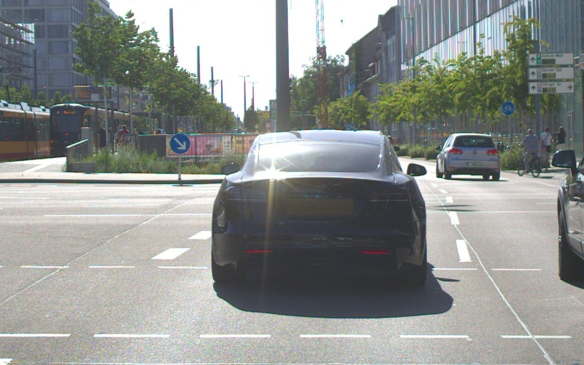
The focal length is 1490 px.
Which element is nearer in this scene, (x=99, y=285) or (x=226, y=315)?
(x=226, y=315)

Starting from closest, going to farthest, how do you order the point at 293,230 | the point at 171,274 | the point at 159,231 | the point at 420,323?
the point at 420,323, the point at 293,230, the point at 171,274, the point at 159,231

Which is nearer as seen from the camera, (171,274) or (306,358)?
(306,358)

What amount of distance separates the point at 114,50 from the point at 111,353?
45.0 m

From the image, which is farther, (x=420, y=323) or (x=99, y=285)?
(x=99, y=285)

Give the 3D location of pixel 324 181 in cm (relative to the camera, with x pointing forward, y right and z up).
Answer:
(1264, 28, 1)

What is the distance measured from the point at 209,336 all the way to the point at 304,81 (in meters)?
37.8

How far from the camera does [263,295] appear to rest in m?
12.9

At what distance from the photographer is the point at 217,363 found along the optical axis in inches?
375

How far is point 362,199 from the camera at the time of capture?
12517 millimetres

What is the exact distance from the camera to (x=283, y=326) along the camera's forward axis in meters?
11.2

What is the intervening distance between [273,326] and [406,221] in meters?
1.94

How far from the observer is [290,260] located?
1254 centimetres

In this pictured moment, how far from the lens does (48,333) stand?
35.5 ft

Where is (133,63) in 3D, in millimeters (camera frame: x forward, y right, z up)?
(54780, -5832, 4345)

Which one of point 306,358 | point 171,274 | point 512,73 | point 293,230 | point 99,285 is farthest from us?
point 512,73

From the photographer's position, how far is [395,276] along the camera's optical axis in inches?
496

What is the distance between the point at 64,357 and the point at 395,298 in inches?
159

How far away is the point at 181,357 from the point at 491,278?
221 inches

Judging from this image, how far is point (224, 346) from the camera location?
10284 mm

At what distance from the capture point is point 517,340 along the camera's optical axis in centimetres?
1059

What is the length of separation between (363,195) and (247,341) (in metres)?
2.44

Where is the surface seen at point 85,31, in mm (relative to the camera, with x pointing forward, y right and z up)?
(53849, -7486, 5433)
